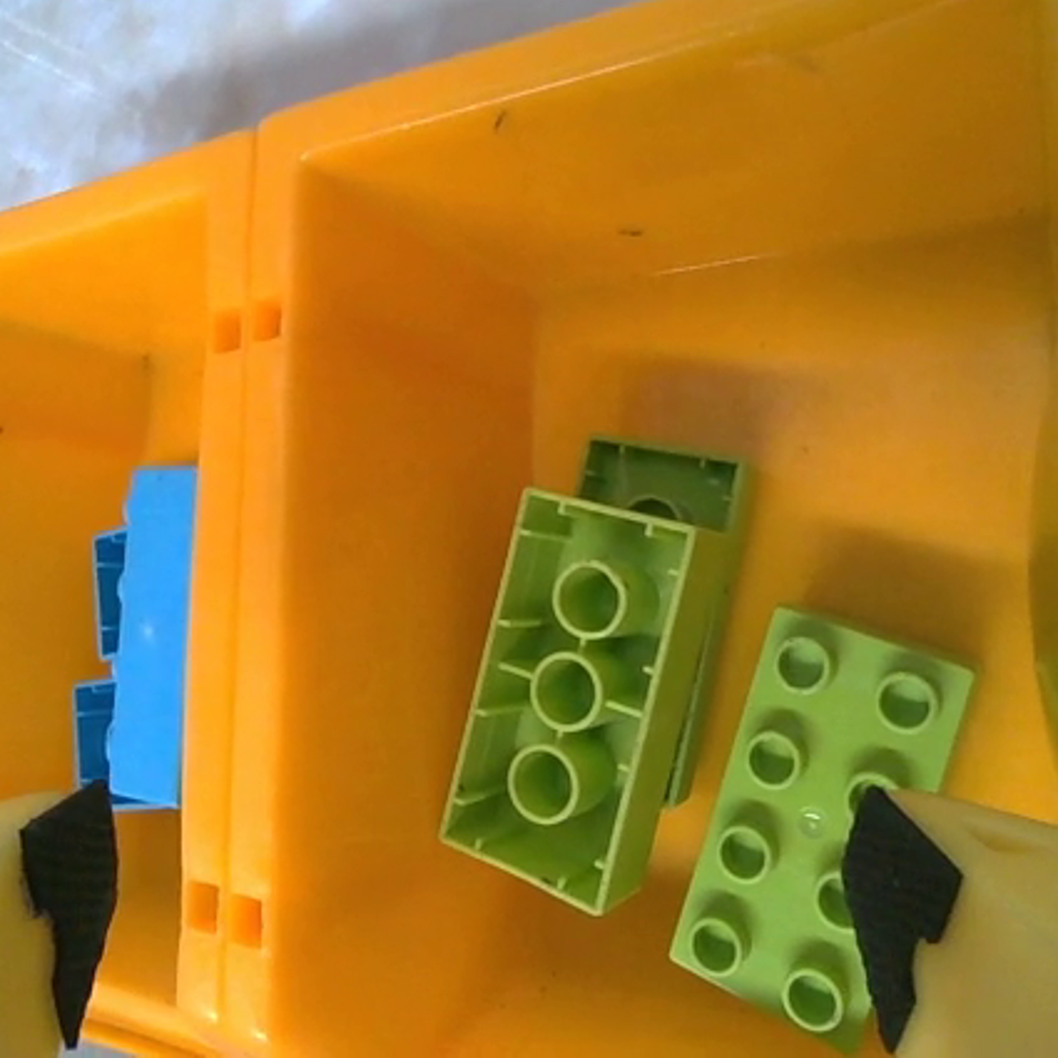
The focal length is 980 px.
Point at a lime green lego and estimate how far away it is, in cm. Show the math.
Pixel: (855, 710)
Endpoints: (760, 1004), (877, 639)
Span in pixels = √((877 − 760)² + (1004 − 639)²) = 383 px
Physical span ≈ 6.2 cm
Distance = focal length × physical span ÷ span in pixels = 980 × 6.2 ÷ 383 = 15.9 cm
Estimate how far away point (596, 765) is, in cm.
16.3
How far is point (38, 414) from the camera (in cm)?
23.8
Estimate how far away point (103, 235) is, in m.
0.183
